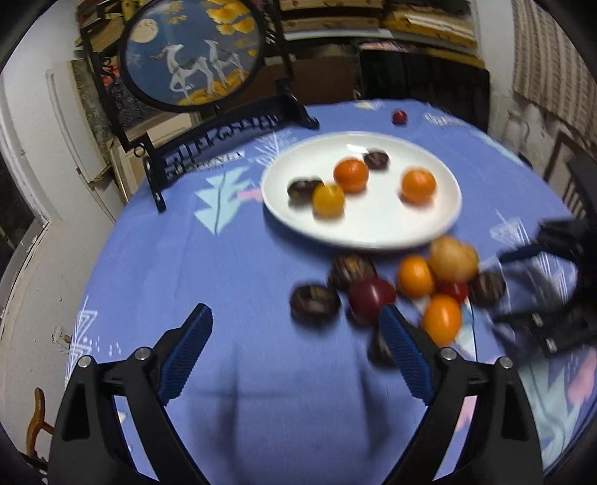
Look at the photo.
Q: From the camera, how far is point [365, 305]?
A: 0.157 m
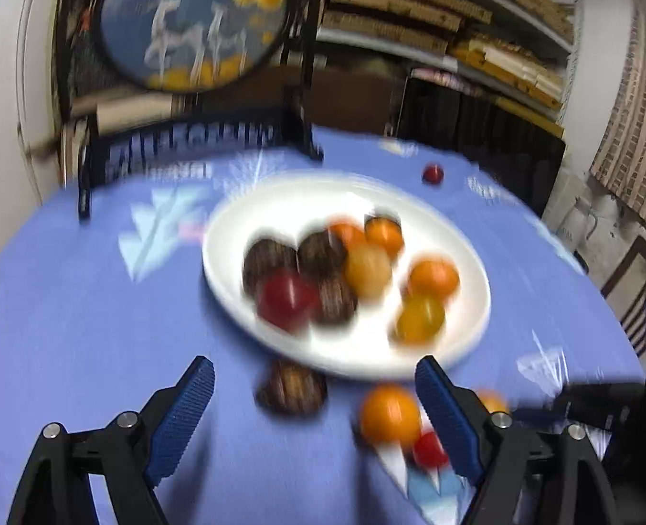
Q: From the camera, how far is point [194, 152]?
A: 0.410 m
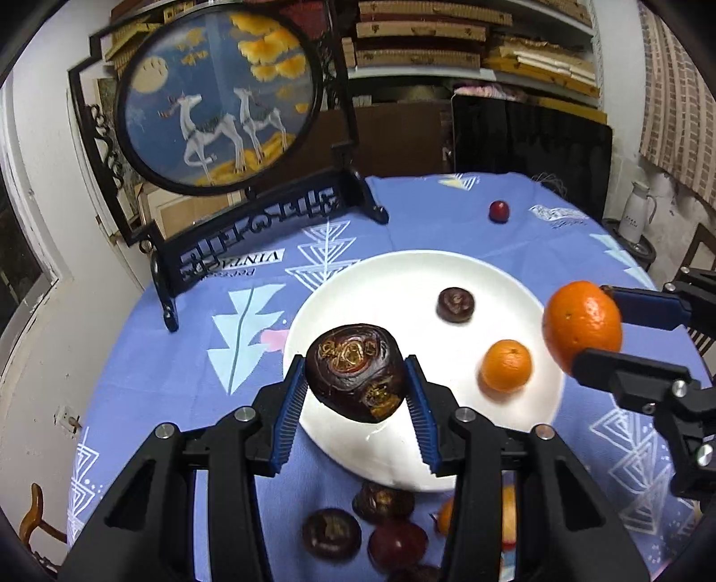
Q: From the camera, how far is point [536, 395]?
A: 0.187 m
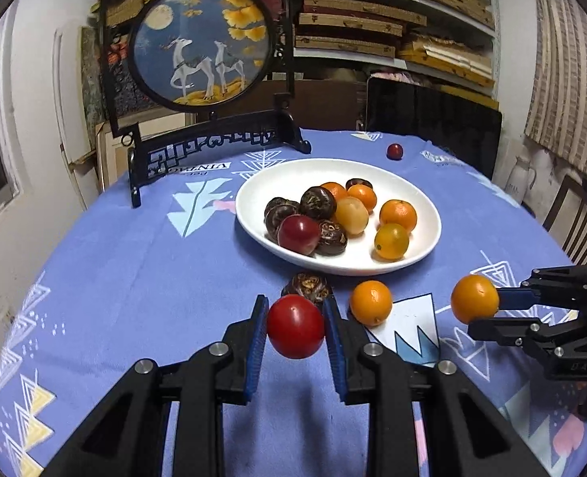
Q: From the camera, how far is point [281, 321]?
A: 0.106 m
